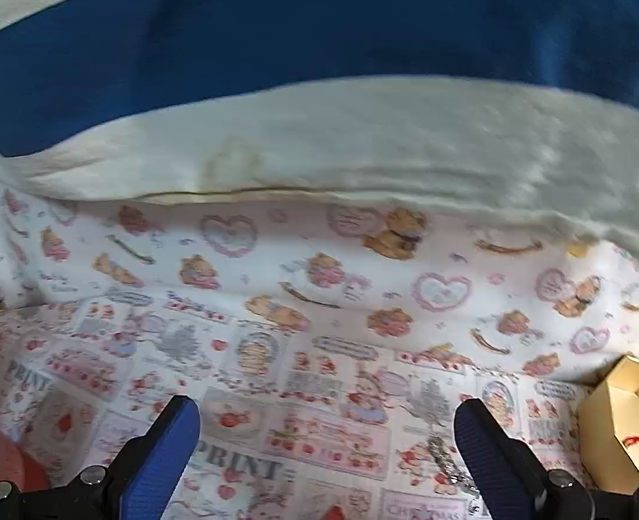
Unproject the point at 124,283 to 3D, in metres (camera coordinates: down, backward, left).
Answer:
(0.015, -0.256, 0.153)

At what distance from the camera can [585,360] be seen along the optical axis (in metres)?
0.223

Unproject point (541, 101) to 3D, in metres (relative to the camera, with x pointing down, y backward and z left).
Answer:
(-0.042, -0.074, -0.056)

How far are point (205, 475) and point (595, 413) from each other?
0.879 ft

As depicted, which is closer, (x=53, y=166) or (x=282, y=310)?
(x=53, y=166)

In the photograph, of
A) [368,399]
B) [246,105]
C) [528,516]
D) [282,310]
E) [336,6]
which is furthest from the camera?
[282,310]

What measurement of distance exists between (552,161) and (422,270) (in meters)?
0.126

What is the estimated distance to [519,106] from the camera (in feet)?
0.255

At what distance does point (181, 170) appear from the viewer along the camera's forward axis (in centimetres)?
13.8

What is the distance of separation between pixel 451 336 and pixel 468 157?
0.171 meters

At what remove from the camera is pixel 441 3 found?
7.4cm

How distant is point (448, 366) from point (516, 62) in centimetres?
21.6

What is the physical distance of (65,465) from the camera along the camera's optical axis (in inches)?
5.90

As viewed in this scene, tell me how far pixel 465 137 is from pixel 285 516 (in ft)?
0.600

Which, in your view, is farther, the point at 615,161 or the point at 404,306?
the point at 404,306

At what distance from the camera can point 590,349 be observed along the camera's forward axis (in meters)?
0.215

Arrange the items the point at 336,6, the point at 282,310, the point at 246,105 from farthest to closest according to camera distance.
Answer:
the point at 282,310 > the point at 246,105 > the point at 336,6

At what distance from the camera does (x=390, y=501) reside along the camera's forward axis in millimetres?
163

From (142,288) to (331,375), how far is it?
0.517ft

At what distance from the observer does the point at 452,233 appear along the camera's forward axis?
7.30 inches

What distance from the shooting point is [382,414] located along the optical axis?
0.208 metres

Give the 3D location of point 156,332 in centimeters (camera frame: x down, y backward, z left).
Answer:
(4.9, -23.7, 11.8)

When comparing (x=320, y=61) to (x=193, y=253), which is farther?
(x=193, y=253)
